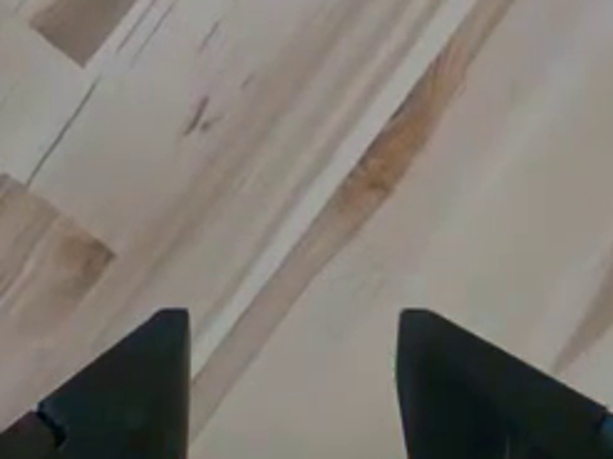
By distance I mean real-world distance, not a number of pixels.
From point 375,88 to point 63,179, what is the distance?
107mm

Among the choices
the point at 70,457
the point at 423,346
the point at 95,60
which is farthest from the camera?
the point at 95,60

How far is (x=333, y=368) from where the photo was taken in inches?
10.87

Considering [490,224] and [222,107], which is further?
[490,224]

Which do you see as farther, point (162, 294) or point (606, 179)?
point (606, 179)

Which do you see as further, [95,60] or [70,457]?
[95,60]

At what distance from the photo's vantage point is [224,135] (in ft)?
0.85

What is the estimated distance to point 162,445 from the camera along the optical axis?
0.265ft

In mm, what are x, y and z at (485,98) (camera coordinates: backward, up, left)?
(-281, 45, -60)

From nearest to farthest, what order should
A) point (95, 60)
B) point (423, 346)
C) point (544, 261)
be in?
point (423, 346) < point (95, 60) < point (544, 261)

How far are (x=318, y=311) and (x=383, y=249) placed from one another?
0.100 feet

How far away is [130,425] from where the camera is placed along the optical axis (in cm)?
7.0

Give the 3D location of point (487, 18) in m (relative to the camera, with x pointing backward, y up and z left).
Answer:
(-0.278, 0.072, -0.061)

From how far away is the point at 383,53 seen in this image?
269mm

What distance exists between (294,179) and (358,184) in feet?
0.07

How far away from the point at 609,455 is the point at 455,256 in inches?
8.47

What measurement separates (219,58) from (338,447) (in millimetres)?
138

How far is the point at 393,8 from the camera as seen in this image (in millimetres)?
269

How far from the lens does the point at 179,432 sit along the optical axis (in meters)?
0.09

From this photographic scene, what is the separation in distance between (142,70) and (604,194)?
0.553 feet

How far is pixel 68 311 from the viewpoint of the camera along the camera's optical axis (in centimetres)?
25.0

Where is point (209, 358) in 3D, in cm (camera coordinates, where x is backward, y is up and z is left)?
(-26.4, -4.2, 3.2)

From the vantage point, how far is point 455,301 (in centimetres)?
28.6
